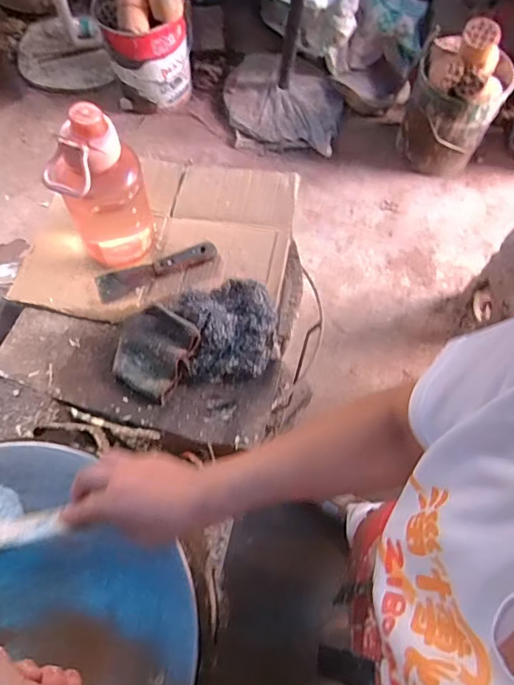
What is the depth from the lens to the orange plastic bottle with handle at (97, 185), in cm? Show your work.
Edge pixels: (62, 124), (146, 255)
True size across the view ≈ 20.9 cm
Size in the image = √((146 − 62)² + (255 − 124)²) = 156 px
Focal length ≈ 500 px
Depth = focal length × true size ÷ size in the image = 500 × 20.9 ÷ 156 = 67.0 cm
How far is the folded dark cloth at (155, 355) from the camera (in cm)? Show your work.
Edge pixels: (175, 313), (131, 390)
True size across the view ≈ 11.9 cm
Size in the image = √((175 − 131)² + (390 − 313)²) = 89 px
Depth = focal length × true size ÷ size in the image = 500 × 11.9 ÷ 89 = 66.9 cm
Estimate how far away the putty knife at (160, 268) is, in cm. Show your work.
Edge pixels: (97, 292), (217, 249)
True size across the view ≈ 18.9 cm
Size in the image = √((217 − 97)² + (292 − 249)²) = 127 px
Depth = focal length × true size ÷ size in the image = 500 × 18.9 ÷ 127 = 74.4 cm
